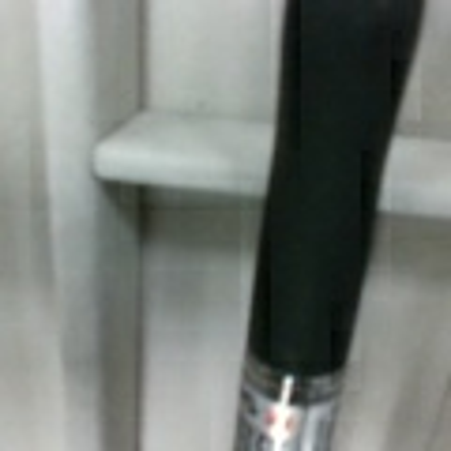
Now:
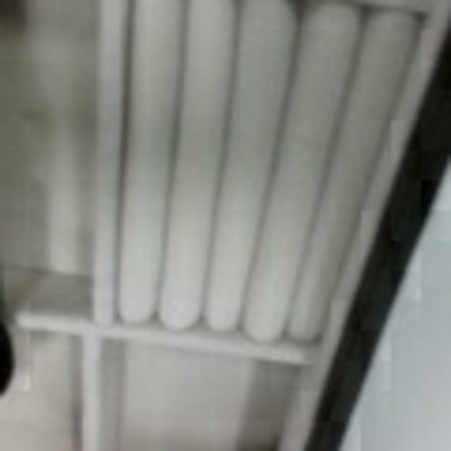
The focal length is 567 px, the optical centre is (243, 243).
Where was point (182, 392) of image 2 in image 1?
out of view
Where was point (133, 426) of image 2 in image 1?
out of view
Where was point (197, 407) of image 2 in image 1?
out of view
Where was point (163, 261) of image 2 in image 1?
out of view
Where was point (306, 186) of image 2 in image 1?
out of view
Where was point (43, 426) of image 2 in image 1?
out of view
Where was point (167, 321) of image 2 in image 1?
out of view
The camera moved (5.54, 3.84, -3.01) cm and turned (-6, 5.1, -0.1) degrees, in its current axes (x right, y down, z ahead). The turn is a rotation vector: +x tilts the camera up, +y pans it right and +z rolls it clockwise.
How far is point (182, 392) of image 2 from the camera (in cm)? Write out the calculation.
Same point in image 1: out of view, so can't triangulate
Depth by eye ≈ 16.9 cm
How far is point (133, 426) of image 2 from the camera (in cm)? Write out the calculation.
Same point in image 1: out of view, so can't triangulate
Depth by eye ≈ 17.9 cm
